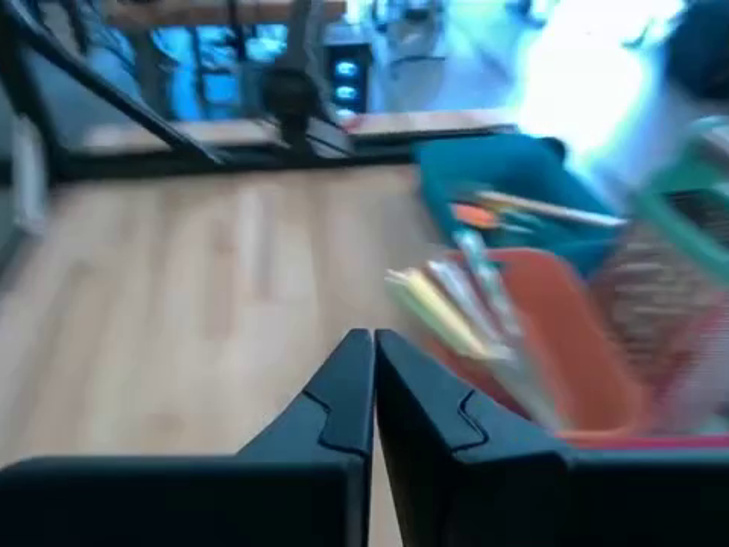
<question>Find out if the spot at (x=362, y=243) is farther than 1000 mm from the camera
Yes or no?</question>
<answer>No.</answer>
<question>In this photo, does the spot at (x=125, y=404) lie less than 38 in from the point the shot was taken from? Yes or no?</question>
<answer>Yes.</answer>
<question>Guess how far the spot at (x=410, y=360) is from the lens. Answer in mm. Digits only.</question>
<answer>89</answer>
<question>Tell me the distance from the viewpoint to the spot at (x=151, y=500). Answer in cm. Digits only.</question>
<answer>3.4</answer>
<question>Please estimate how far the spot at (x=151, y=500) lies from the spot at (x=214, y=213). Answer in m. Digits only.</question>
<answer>0.676</answer>
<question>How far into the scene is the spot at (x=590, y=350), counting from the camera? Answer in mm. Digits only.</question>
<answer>447</answer>
